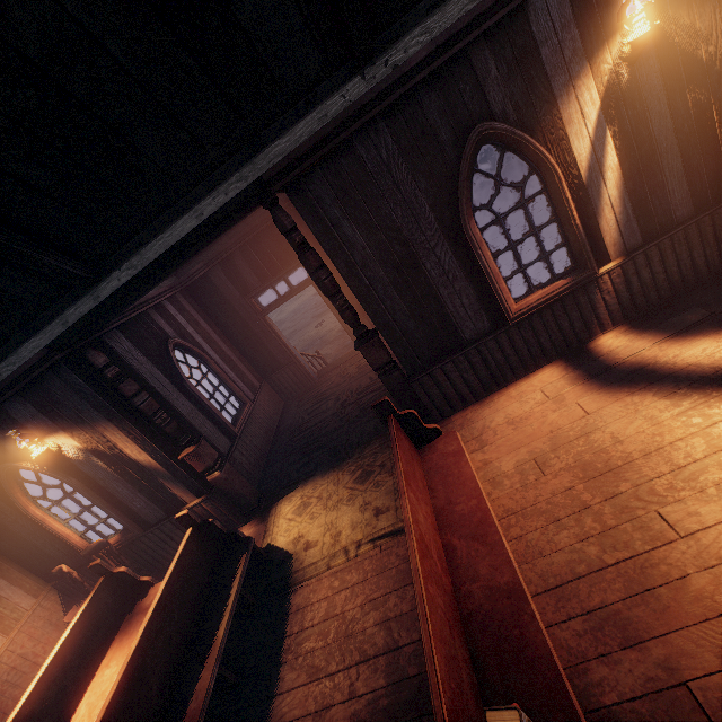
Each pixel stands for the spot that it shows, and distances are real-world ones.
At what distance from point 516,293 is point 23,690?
12132 mm

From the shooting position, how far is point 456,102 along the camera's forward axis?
3756 mm

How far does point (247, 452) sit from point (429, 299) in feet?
16.1

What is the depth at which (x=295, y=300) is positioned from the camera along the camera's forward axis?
30.4 metres

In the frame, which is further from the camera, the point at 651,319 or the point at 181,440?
the point at 181,440

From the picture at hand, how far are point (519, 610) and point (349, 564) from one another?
7.51 ft

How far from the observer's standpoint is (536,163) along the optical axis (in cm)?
397

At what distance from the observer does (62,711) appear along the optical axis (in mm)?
4090

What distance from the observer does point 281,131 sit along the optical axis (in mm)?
3898

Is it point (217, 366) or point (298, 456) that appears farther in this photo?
point (217, 366)

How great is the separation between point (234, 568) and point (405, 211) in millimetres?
4869

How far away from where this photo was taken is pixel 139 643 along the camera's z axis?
3568 mm

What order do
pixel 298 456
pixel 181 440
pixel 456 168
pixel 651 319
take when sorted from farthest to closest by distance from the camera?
pixel 298 456 → pixel 181 440 → pixel 651 319 → pixel 456 168

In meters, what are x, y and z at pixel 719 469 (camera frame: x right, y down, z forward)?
(2.87, 0.87, 2.90)

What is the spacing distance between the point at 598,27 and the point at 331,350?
38.1 ft

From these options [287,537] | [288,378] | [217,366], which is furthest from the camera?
[288,378]

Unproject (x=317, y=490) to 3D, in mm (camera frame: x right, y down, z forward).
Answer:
(-688, 2046, 5719)

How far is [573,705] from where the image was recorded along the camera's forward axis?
1968 mm

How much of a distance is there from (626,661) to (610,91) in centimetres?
503

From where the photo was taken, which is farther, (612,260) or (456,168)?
(612,260)

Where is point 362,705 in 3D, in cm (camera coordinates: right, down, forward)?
(1, 289, 303)

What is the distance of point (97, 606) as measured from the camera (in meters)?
4.89

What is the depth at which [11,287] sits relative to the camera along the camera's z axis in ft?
13.8
